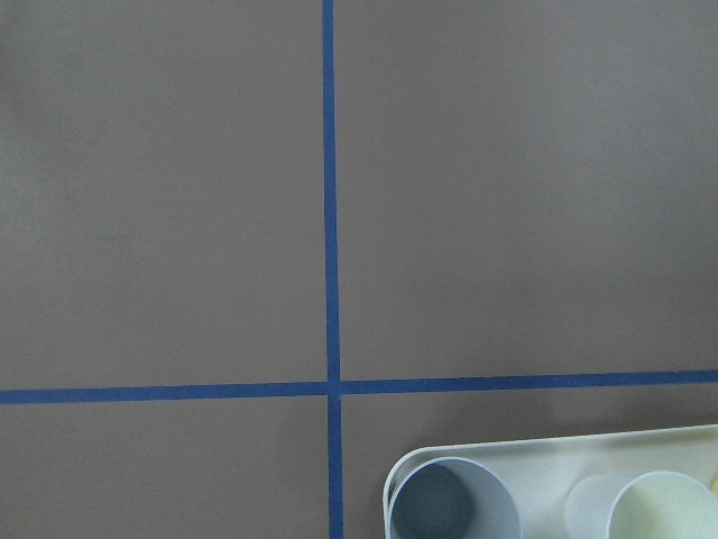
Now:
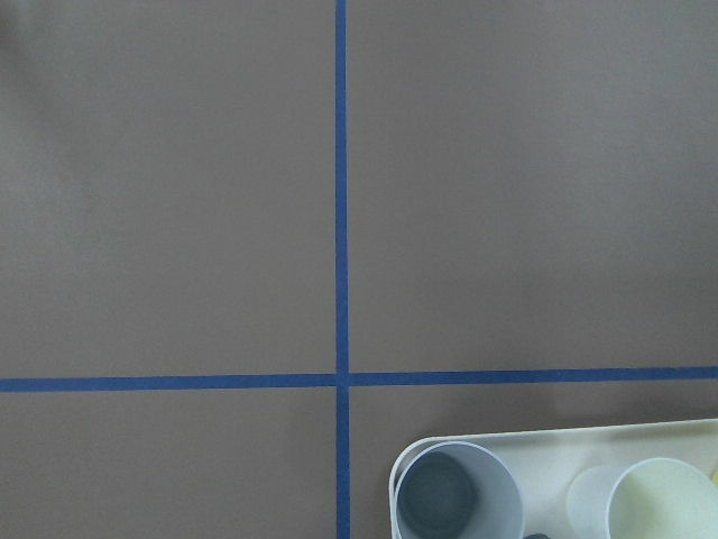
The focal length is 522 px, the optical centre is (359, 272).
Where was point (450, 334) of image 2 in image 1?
[445, 339]
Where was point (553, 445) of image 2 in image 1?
[551, 453]
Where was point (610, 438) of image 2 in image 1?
[609, 446]
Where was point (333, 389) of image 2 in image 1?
[325, 397]
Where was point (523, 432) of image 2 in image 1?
[520, 441]
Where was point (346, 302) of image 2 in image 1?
[337, 307]
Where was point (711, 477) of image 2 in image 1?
[711, 487]
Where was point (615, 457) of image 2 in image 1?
[614, 465]
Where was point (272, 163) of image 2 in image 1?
[259, 162]
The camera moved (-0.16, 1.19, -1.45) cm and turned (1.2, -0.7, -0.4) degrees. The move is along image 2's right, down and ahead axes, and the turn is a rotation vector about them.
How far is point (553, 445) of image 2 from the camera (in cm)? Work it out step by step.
Match in image 1: (551, 453)
Lens distortion: small
With the camera's turn undone = (551, 453) rotated by (-1.2, 0.7, 0.4) degrees = (558, 468)
Shift in y = 468 - 445 = 23 px
Pixels from centre = 468 - 272 = 196 px
Depth = (focal length * move down - pixels from centre * move ahead) / shift = (522 * 1.19 - 196 * (-1.45)) / 23 = (621.18 - (-284.2)) / 23 = 905.38 / 23 = 39.4 cm
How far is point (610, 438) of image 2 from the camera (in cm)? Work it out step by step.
Match in image 1: (609, 446)
Lens distortion: small
With the camera's turn undone = (609, 446) rotated by (-1.2, 0.7, 0.4) degrees = (617, 461)
Shift in y = 461 - 438 = 23 px
Pixels from centre = 461 - 272 = 189 px
Depth = (focal length * move down - pixels from centre * move ahead) / shift = (522 * 1.19 - 189 * (-1.45)) / 23 = (621.18 - (-274.05)) / 23 = 895.23 / 23 = 38.9 cm
